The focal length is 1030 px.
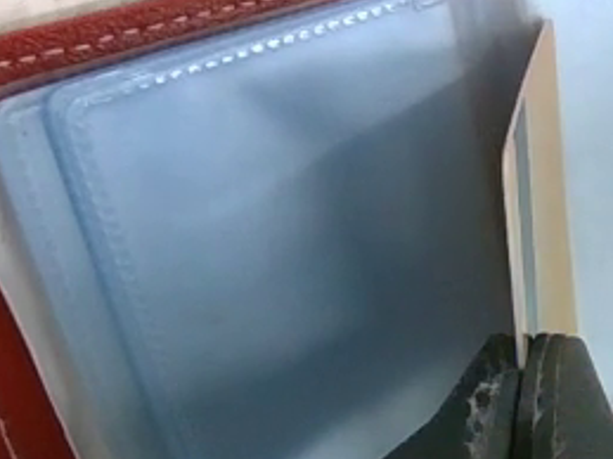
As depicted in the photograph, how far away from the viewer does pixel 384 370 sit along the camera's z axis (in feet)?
0.544

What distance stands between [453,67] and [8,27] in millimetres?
59

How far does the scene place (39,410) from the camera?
149mm

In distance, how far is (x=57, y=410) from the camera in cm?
14.9

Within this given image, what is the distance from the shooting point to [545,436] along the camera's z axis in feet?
0.325

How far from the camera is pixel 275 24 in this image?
14.2 cm

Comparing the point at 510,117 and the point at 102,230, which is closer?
the point at 102,230

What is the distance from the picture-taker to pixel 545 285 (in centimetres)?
16.7

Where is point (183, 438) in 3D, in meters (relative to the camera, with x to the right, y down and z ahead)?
(-0.016, 0.029, 0.154)

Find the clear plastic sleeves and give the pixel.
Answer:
(285,240)

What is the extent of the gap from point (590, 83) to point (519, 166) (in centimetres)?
2.2

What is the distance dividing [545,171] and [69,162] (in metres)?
0.071

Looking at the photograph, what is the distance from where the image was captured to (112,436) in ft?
0.492

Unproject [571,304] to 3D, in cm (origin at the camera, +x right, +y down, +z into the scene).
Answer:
(4.7, 1.3, 17.8)

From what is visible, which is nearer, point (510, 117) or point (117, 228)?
point (117, 228)

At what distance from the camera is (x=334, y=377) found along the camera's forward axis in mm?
162
